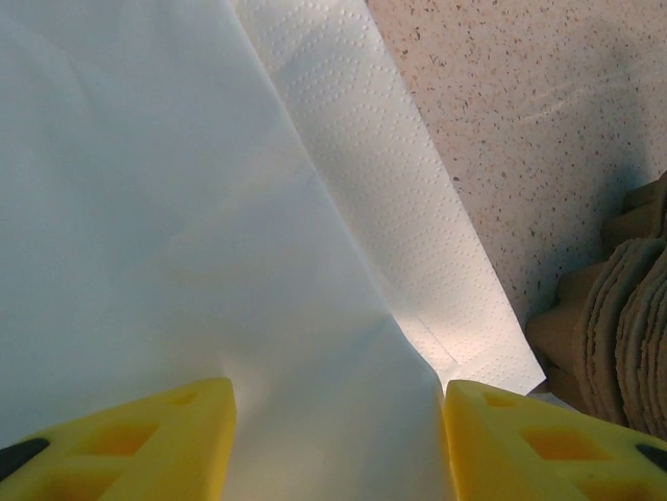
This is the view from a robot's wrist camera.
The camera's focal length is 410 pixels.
how about the spot at (582, 219), is it farther than 64 cm from the camera
(a) No
(b) Yes
(a)
Tell me how far into the scene the spot at (369, 420) sits, measured from the camera.
(a) 16.7 cm
(b) 40.0 cm
(c) 25.8 cm
(d) 10.8 cm
(d)
Of the spot at (590, 316) and the spot at (383, 175), which has the smaller depth?
(a) the spot at (383, 175)
(b) the spot at (590, 316)
(a)
How far into the scene is the spot at (303, 291), counting from the camera?
(a) 21.6 cm
(b) 6.9 cm
(c) 14.8 cm
(d) 10.1 cm
(d)
How far away does the spot at (340, 411) sit from the point where this was shot?
(a) 3.4 cm
(b) 6.0 cm
(c) 10.6 cm
(c)
Given 15 cm, is the spot at (168, 303) nearer the camera than that?
(a) No
(b) Yes
(b)
